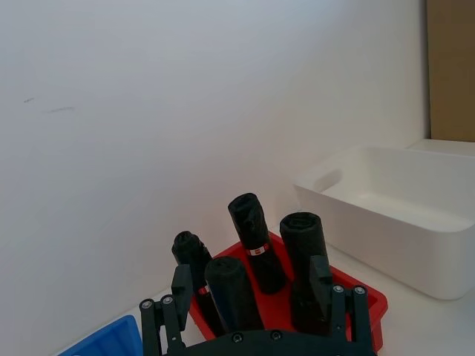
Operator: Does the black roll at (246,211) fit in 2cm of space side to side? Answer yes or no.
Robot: no
